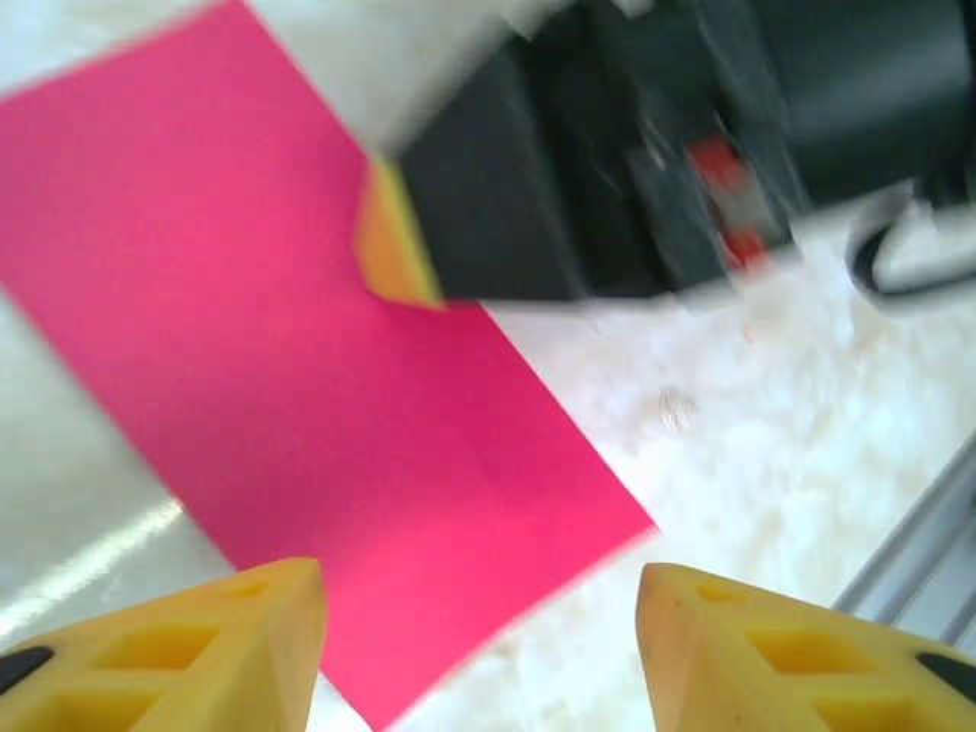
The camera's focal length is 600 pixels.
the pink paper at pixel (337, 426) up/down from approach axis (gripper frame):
down by 2 cm
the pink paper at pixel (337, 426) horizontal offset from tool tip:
left by 4 cm
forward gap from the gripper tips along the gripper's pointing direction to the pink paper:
8 cm
